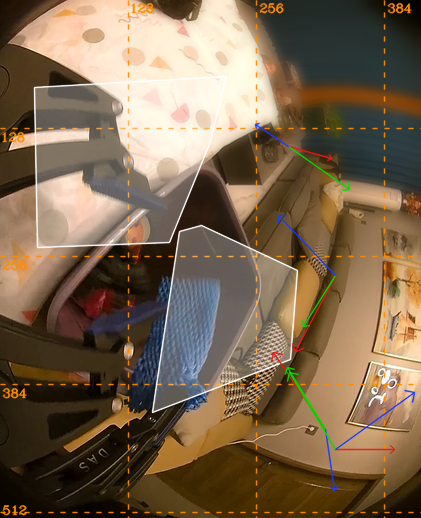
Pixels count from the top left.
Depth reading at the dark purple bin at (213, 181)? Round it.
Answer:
21cm
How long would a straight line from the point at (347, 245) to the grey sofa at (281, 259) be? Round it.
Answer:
128cm
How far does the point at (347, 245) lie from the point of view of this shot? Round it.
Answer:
195cm
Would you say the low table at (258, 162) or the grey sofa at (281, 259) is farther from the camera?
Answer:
the grey sofa
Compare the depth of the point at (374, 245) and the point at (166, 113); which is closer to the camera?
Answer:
the point at (166, 113)
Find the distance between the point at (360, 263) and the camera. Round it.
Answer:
189cm
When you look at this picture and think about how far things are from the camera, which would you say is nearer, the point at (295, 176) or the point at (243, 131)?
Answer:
the point at (243, 131)
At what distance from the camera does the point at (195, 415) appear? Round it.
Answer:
35cm
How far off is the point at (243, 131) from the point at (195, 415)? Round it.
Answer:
60cm
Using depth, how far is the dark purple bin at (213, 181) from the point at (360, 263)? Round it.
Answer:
244cm
